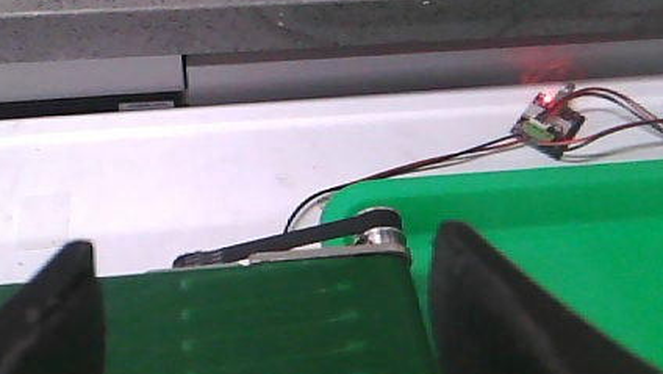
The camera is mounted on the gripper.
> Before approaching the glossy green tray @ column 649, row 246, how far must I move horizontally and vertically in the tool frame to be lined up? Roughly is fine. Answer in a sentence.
Aligning the claw with the glossy green tray @ column 649, row 246 in the gripper's own frame takes 23 cm to the right and 18 cm down.
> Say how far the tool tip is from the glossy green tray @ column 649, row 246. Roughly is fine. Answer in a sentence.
The glossy green tray @ column 649, row 246 sits 41 cm from the gripper's fingertips.
